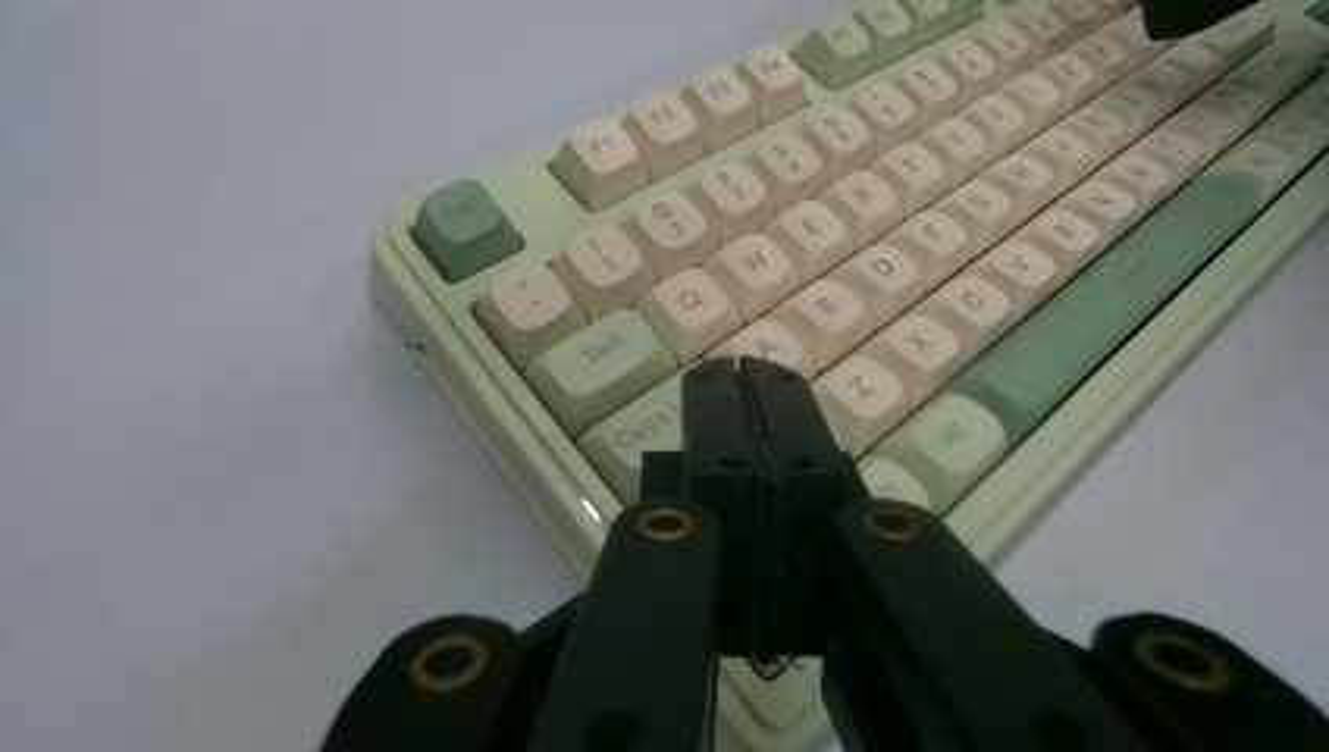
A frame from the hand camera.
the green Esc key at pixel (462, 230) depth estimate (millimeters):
146
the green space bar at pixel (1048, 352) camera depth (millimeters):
148
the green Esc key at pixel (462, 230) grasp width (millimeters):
18
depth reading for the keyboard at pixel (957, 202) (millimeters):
170
